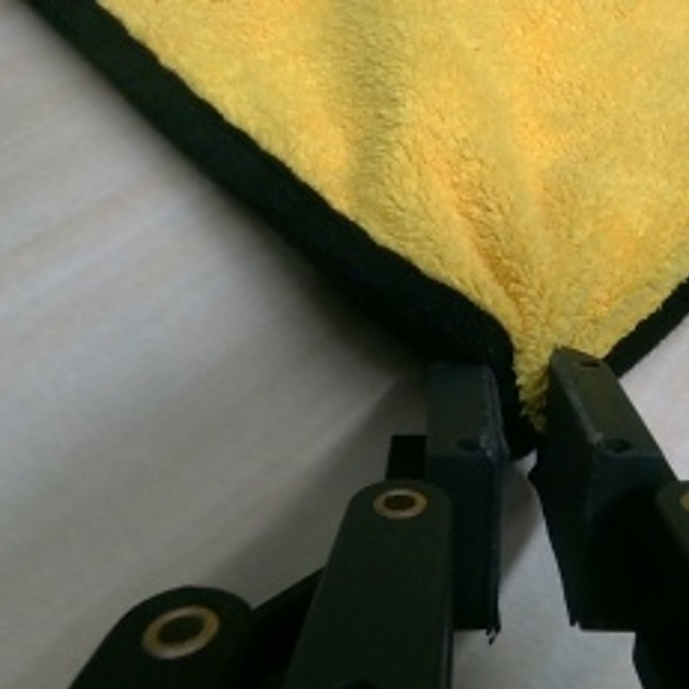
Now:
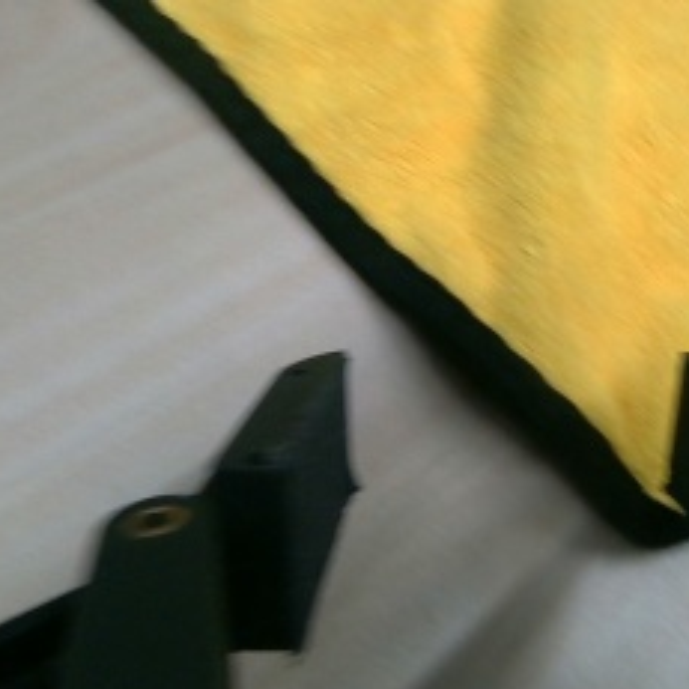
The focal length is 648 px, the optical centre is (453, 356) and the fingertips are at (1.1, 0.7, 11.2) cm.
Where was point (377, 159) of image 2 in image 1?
[216, 42]
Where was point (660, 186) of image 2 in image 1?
[544, 64]
